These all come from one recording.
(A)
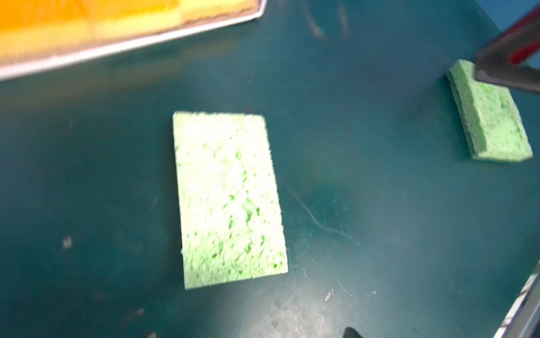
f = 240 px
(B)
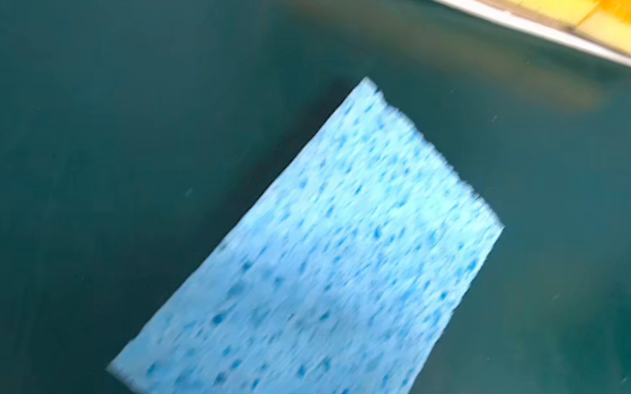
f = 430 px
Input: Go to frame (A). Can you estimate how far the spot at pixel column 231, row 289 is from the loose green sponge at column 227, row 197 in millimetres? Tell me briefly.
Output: About 61 millimeters.
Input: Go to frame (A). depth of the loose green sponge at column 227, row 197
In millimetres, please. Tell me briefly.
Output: Depth: 162 millimeters.
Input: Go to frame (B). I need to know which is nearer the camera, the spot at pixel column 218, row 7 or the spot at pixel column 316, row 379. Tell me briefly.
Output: The spot at pixel column 316, row 379 is in front.
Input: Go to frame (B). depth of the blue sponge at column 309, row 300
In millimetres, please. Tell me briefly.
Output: The blue sponge at column 309, row 300 sits about 131 millimeters away.
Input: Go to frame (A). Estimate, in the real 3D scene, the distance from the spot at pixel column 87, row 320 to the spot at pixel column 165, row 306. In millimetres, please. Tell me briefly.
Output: Around 46 millimeters.
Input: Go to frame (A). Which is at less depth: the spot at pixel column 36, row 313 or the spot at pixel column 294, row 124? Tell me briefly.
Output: The nearer one is the spot at pixel column 36, row 313.
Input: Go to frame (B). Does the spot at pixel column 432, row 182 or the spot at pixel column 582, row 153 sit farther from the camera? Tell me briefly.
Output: The spot at pixel column 582, row 153 is more distant.
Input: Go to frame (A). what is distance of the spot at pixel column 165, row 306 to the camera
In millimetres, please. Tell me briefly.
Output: Roughly 141 millimeters.
